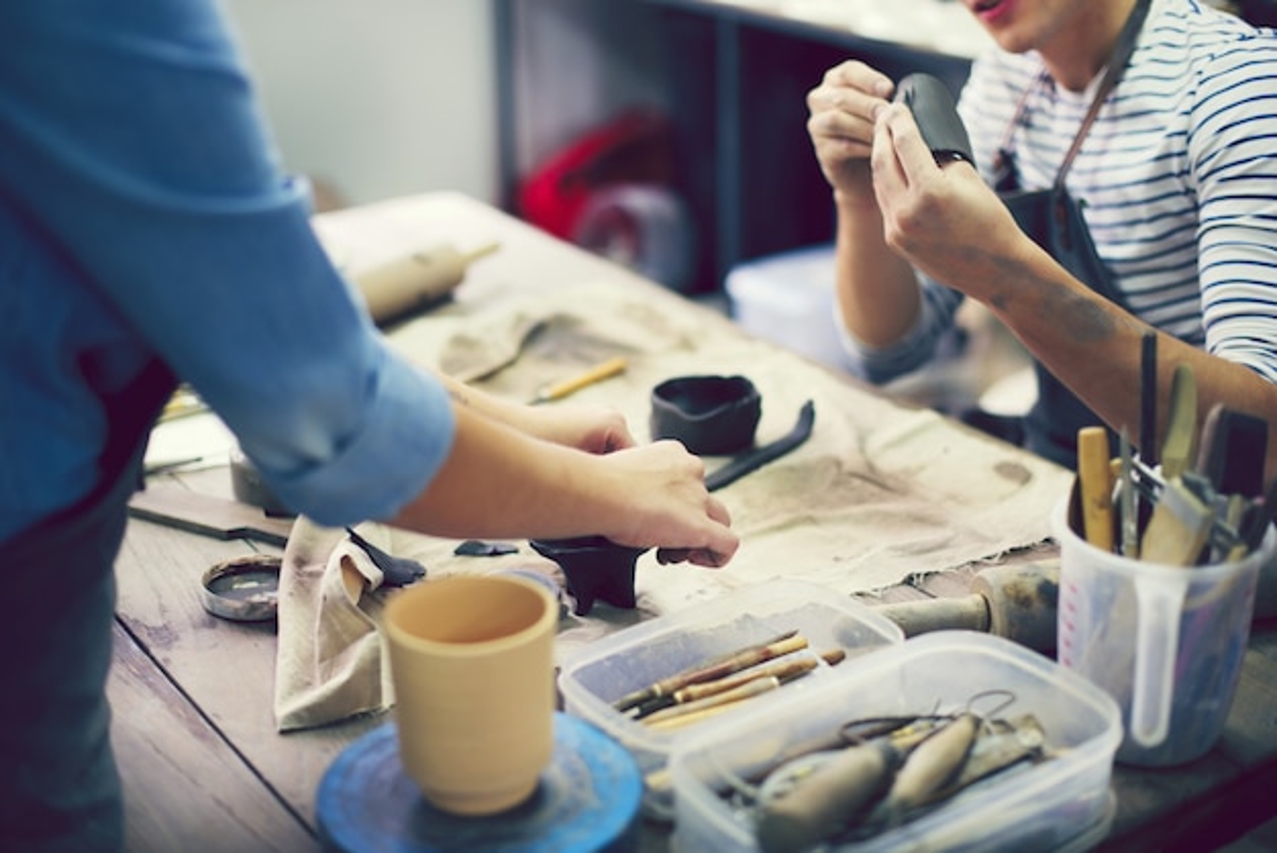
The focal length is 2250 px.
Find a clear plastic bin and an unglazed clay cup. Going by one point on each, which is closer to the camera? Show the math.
Clear plastic bin: at (702, 645), depth ≈ 132.1 cm
Unglazed clay cup: at (474, 688), depth ≈ 110.0 cm
Comparison: 110.0 < 132.1
Closer: unglazed clay cup
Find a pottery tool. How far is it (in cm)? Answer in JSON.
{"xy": [731, 688], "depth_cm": 125.6}
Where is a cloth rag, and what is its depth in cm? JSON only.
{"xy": [778, 509], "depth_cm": 156.3}
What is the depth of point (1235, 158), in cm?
158.6
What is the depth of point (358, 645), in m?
1.322
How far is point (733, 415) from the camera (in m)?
1.640
